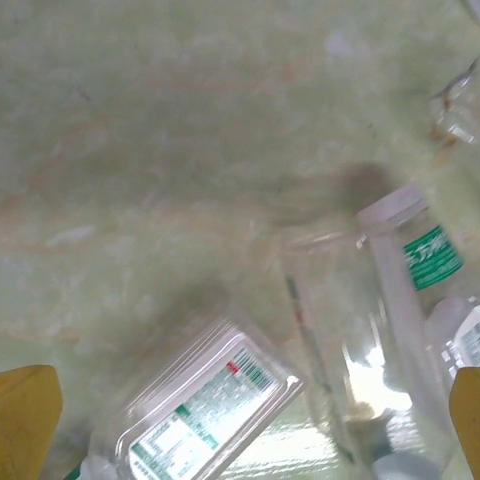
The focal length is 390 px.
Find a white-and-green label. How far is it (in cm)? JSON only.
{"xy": [433, 259], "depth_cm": 22.3}
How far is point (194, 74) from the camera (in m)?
0.253
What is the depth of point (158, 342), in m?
0.238
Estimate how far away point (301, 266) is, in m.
0.254
